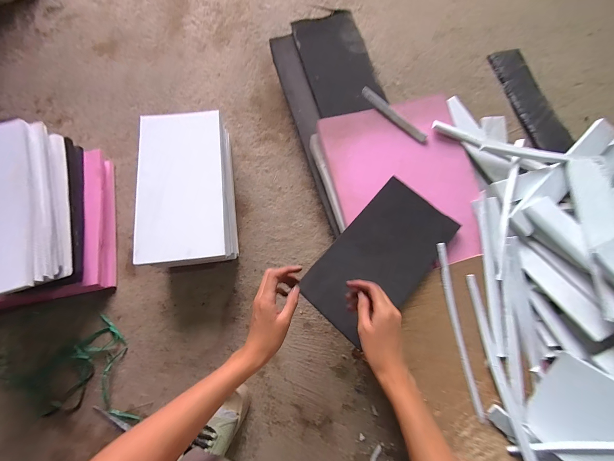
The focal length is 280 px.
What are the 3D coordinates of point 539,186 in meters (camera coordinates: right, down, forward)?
(0.433, -0.082, 0.513)

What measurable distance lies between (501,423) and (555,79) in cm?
77.3

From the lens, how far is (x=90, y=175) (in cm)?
58.4

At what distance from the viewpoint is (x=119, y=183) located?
63.0 centimetres

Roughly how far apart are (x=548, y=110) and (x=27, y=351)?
119.7 centimetres

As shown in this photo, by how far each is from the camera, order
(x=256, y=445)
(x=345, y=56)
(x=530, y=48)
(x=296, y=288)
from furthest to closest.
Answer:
(x=530, y=48)
(x=345, y=56)
(x=256, y=445)
(x=296, y=288)

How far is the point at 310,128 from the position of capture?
58.3cm

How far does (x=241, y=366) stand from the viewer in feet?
1.132

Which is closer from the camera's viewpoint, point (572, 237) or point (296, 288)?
point (296, 288)

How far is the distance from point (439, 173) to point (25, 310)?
0.867 metres

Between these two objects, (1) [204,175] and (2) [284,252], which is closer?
(1) [204,175]

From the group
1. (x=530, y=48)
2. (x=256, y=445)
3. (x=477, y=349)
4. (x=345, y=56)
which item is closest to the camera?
(x=477, y=349)

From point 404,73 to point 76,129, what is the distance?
0.803 metres

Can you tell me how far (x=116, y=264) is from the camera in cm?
58.1

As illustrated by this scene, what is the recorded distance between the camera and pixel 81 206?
0.555 meters

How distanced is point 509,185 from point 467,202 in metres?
0.080

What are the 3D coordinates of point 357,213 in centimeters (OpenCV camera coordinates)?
(9.2, -3.1, 50.3)

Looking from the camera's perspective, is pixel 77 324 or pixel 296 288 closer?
pixel 296 288

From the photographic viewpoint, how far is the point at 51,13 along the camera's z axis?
0.737 metres

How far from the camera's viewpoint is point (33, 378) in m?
0.515

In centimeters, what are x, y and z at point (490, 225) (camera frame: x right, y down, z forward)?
(33.3, -1.0, 50.0)

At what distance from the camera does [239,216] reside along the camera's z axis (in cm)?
60.3

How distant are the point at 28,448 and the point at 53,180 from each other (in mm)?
500
